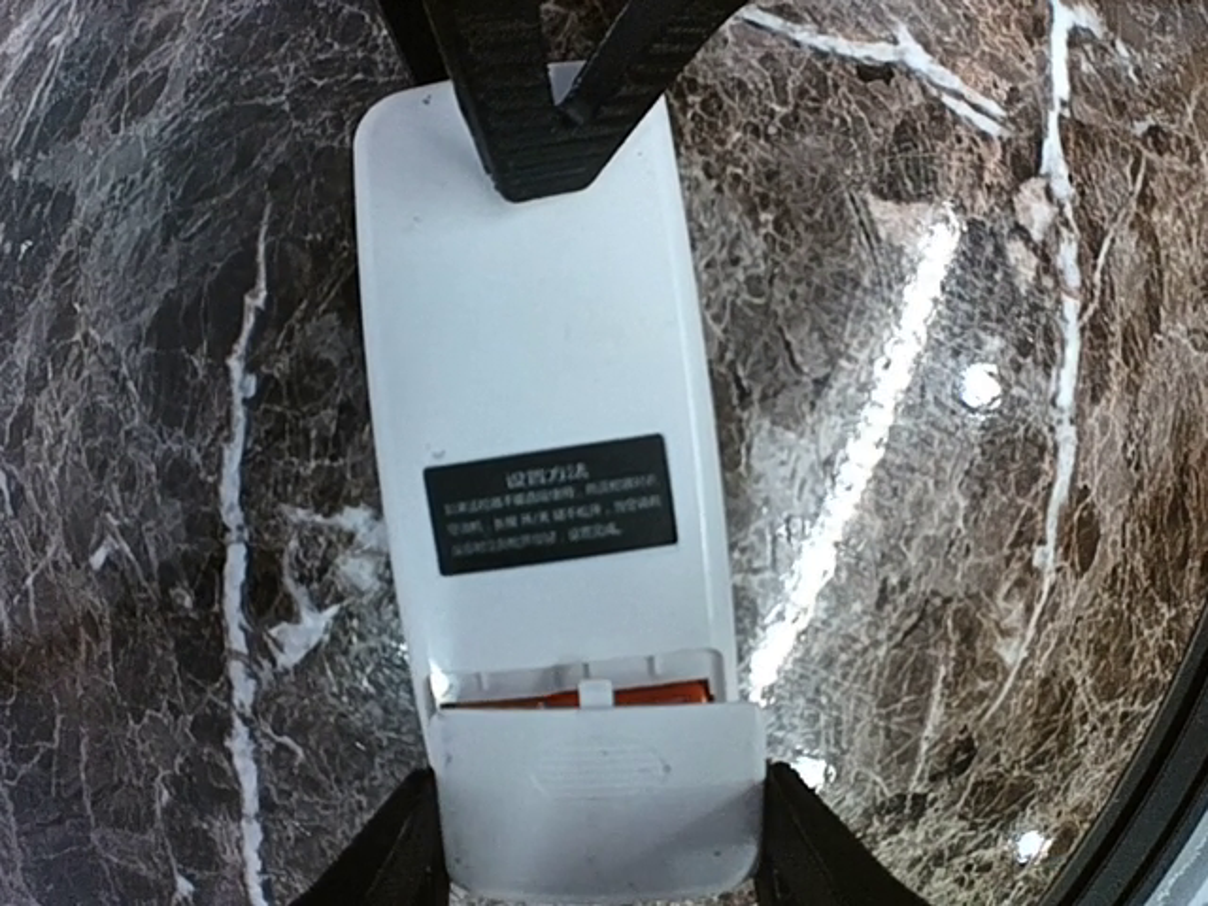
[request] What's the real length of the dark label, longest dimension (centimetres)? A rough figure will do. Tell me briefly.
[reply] Probably 4 centimetres.
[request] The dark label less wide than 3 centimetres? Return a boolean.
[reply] True
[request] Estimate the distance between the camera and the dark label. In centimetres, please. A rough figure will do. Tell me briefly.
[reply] 10 centimetres.
